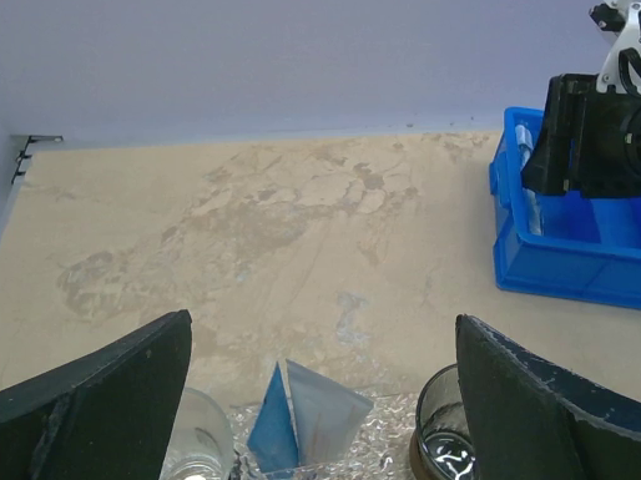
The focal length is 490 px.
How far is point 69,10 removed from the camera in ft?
1.713

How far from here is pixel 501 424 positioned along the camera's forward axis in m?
0.102

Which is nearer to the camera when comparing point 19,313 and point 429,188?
point 19,313

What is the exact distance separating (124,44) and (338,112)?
0.868ft

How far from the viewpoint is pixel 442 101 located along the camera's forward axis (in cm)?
64.8

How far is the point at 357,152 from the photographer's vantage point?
2.006ft

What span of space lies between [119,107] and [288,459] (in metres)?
0.490

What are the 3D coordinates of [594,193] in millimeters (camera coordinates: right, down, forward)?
(229, -39, 392)

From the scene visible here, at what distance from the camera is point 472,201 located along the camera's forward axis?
56.1 centimetres

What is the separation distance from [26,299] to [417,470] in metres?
0.388

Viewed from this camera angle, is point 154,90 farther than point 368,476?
Yes

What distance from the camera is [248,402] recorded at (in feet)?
1.355

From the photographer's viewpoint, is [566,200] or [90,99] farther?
[90,99]

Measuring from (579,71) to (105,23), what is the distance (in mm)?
584

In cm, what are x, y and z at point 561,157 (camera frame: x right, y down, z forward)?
(20.5, -7.0, 40.1)

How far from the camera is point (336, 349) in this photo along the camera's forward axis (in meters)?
0.443

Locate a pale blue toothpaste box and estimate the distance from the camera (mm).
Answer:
(303, 418), 275 mm

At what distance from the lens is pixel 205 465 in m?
0.376
